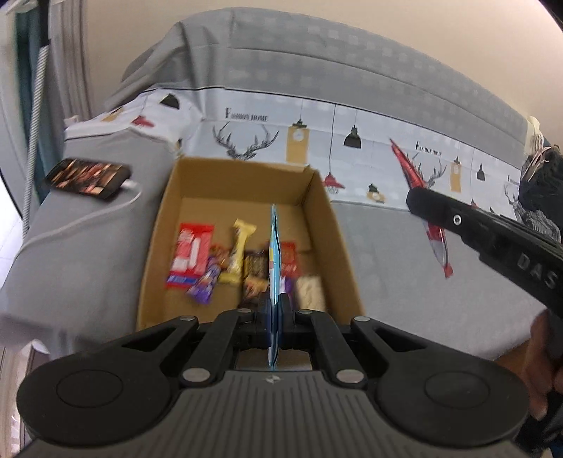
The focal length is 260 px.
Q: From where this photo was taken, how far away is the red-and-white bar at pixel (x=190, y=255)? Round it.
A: roughly 43 cm
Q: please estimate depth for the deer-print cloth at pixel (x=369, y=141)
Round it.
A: roughly 72 cm
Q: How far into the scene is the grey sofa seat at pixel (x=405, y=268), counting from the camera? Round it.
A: roughly 55 cm
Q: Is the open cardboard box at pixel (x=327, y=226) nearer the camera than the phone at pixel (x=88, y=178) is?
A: no
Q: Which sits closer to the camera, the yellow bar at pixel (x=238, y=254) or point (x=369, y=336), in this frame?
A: point (x=369, y=336)
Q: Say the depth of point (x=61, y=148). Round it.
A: roughly 38 cm
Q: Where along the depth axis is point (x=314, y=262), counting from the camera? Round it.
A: roughly 48 cm
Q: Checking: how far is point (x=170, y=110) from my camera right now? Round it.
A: roughly 56 cm
